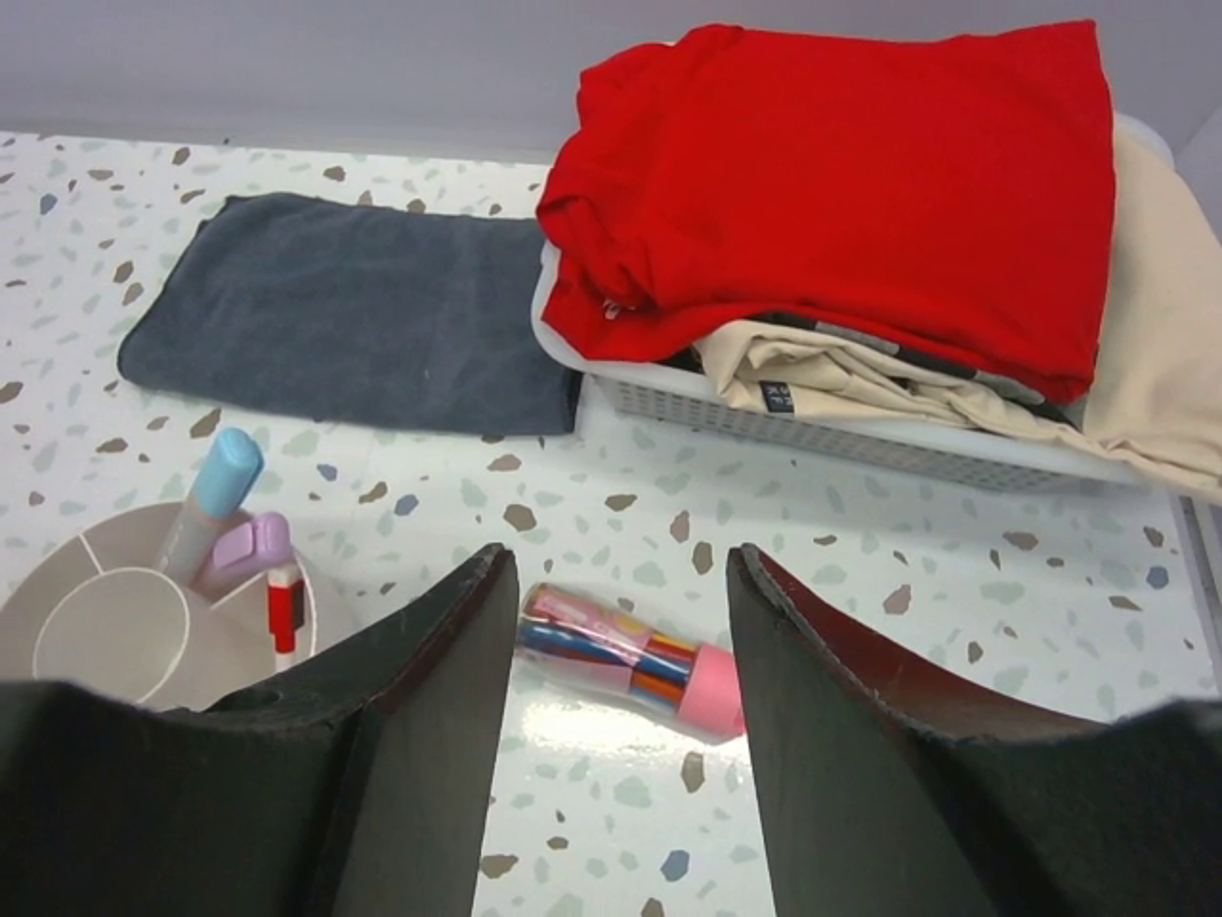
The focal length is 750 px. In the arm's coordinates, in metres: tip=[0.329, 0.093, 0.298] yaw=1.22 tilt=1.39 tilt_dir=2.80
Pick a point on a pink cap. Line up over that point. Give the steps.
Pink cap: pixel (711, 705)
Going straight down, the gripper lands at: (631, 767)
Gap right in the image ≈ 0.039 m
Gap up in the image ≈ 0.024 m
Image right, in the arm's axes = (cos(yaw), sin(yaw)) = (cos(1.22), sin(1.22)) = (0.344, 0.939)
Image up, in the arm's axes = (-sin(yaw), cos(yaw)) = (-0.939, 0.344)
Move = gap right × image right + gap up × image up = 0.039 × (0.344, 0.939) + 0.024 × (-0.939, 0.344) = (-0.009, 0.045) m
Target = tip + move = (0.329, 0.093) + (-0.009, 0.045) = (0.320, 0.138) m
Distance to move = √((-0.009)² + 0.045²) = 0.046 m
Lined up before moving (within 0.02 m)? 0.046 ≥ 0.02, so no
